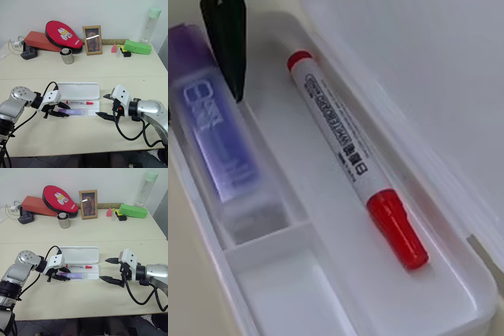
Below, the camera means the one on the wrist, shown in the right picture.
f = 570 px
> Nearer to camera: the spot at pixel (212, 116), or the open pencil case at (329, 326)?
The open pencil case at (329, 326)
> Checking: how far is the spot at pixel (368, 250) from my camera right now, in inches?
8.9in
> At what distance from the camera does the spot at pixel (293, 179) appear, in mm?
246mm
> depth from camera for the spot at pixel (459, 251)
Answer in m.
0.221m
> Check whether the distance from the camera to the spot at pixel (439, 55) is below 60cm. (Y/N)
Y
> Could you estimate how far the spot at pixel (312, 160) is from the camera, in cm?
25.3cm
